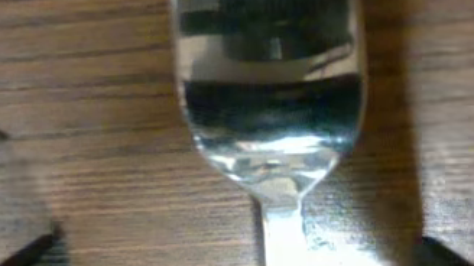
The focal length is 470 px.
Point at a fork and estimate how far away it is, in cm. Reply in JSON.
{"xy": [268, 35], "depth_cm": 6.4}
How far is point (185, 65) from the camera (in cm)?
6.6
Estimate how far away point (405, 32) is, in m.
0.082
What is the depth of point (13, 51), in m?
0.083
